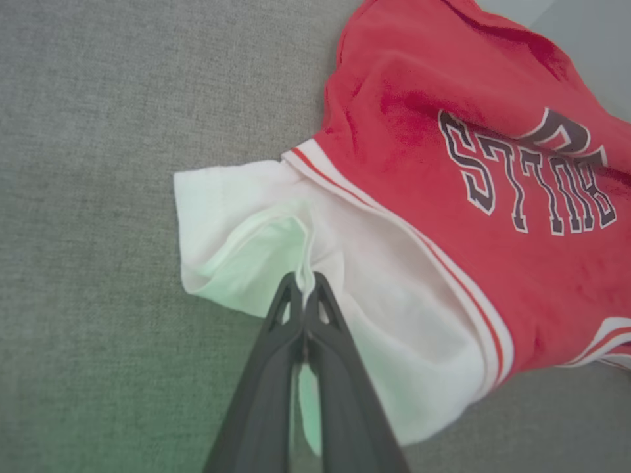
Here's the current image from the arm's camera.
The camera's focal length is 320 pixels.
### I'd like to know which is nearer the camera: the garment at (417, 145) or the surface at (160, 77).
The surface at (160, 77).

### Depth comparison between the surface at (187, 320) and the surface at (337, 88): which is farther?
The surface at (337, 88).

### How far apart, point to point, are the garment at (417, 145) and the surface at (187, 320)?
13.8 centimeters.

